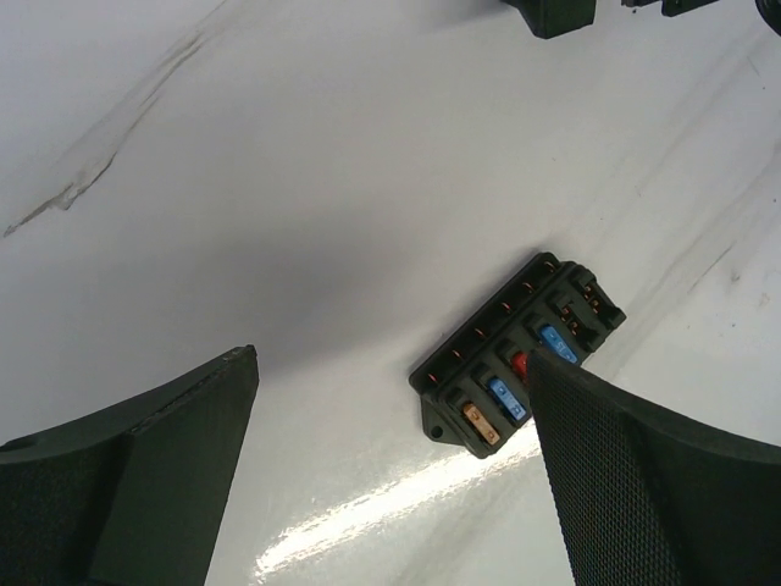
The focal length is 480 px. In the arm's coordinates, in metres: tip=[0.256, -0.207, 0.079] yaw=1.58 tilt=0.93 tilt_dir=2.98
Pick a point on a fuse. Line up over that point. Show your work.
Fuse: pixel (472, 414)
Going straight down, the gripper lands at: (342, 339)
Error right in the picture ≈ 0.050 m
Error up in the picture ≈ -0.029 m
Picture right, in the arm's axes = (cos(yaw), sin(yaw)) = (cos(1.58), sin(1.58)) = (-0.009, 1.000)
Picture up, in the arm's axes = (-sin(yaw), cos(yaw)) = (-1.000, -0.009)
Move = error right × picture right + error up × picture up = 0.050 × (-0.009, 1.000) + (-0.029) × (-1.000, -0.009) = (0.029, 0.050) m
New position = tip + move = (0.256, -0.207) + (0.029, 0.050) = (0.285, -0.157) m
Distance to move = √(0.029² + 0.050²) = 0.058 m
Lined up already (within 0.02 m)? 0.058 ≥ 0.02, so no
